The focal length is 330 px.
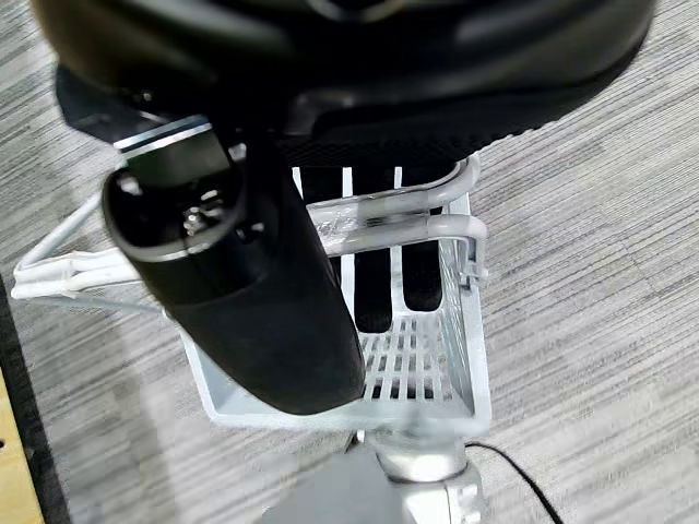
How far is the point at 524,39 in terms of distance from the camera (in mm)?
43

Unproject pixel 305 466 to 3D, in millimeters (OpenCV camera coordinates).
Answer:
(-76, 348, 584)

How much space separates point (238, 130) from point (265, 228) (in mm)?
16

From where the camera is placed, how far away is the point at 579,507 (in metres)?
0.515

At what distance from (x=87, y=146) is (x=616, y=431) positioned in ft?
3.837

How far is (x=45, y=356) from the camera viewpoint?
2.220ft

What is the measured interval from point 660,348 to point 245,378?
0.716 m

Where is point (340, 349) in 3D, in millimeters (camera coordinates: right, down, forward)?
(-2, 17, 69)

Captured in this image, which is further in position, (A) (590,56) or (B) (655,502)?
(B) (655,502)

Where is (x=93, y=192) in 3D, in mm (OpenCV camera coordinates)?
(-557, -170, 721)

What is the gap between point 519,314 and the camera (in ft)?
1.874

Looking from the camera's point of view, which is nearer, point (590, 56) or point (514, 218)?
point (590, 56)

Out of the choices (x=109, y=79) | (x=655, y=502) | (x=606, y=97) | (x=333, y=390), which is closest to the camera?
(x=109, y=79)

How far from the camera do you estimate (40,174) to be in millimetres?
744

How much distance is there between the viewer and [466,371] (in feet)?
0.896

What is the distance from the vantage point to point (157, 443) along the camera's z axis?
2.043 ft

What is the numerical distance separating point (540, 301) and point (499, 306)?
67 millimetres

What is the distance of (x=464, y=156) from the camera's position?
0.261 feet

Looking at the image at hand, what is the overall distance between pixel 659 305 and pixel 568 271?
149mm

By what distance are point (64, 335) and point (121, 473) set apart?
0.301m

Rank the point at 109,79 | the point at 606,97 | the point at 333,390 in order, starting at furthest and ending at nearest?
the point at 606,97 → the point at 333,390 → the point at 109,79

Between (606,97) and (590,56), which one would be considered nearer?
(590,56)

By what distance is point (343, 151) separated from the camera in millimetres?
66
